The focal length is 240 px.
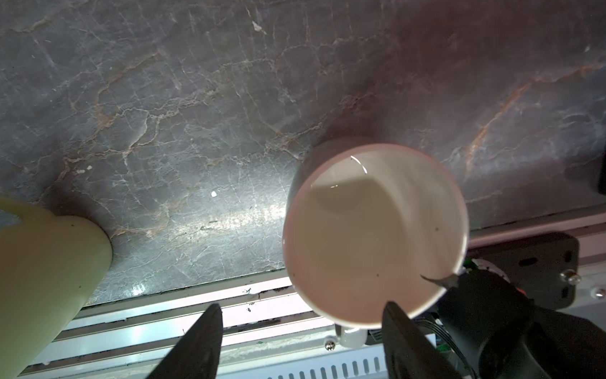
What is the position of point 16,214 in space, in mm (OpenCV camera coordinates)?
(-208, 17, 174)

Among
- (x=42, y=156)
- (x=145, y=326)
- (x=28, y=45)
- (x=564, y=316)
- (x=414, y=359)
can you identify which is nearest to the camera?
(x=414, y=359)

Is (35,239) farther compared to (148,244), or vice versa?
(148,244)

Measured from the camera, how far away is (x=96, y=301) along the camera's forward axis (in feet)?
0.753

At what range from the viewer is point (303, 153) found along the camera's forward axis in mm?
197

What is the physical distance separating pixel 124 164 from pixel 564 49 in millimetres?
355

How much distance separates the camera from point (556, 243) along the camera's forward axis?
21.6 cm

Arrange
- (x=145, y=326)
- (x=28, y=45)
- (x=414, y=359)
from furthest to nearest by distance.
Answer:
(x=145, y=326)
(x=28, y=45)
(x=414, y=359)

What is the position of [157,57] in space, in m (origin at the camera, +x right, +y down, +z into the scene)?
(-0.108, -0.092, 0.174)

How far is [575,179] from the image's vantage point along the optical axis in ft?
0.690

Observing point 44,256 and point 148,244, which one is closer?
point 44,256

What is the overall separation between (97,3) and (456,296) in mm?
318

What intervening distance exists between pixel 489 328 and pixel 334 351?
0.162 metres

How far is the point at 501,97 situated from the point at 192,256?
287 mm

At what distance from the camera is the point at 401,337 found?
0.080 m

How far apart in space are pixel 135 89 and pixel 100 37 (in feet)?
0.126

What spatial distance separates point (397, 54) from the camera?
179 mm

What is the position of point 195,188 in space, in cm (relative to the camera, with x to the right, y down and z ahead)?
(-9.1, -0.1, 20.3)

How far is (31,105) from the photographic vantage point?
0.180m

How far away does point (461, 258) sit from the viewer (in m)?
0.113

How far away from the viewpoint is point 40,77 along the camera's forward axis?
17.5 centimetres

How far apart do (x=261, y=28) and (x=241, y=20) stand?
15 mm

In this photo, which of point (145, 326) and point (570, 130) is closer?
point (570, 130)
